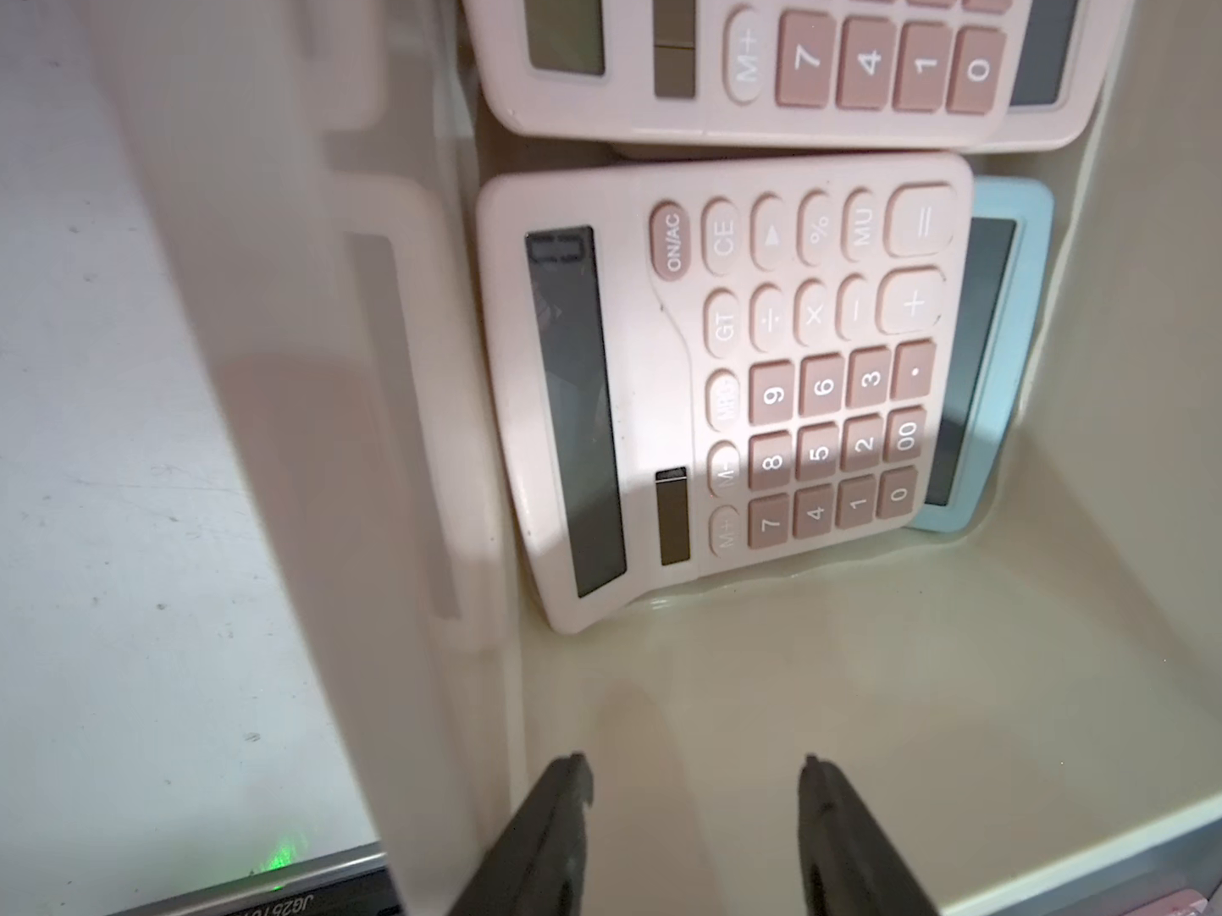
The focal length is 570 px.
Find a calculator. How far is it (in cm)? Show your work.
Location: (722, 306)
Endpoints: (720, 161), (754, 563)
Span in the image = √((754 − 720)² + (563 − 161)²) = 403 px
Actual span ≈ 11.8 cm
Depth = focal length × actual span / span in the image = 570 × 11.8 / 403 = 16.7 cm
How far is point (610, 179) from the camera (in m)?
0.135
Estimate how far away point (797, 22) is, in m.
0.133
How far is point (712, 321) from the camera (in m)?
0.157
